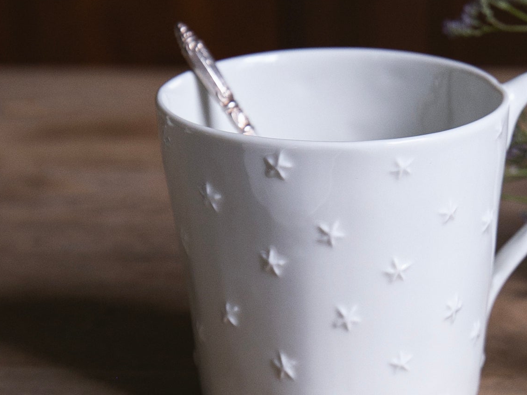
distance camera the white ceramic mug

16.2 inches

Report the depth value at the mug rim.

15.8 inches

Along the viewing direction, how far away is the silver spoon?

18.1 inches

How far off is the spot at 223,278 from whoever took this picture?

16.7 inches

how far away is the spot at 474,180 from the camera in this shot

16.6 inches

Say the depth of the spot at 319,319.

16.5 inches

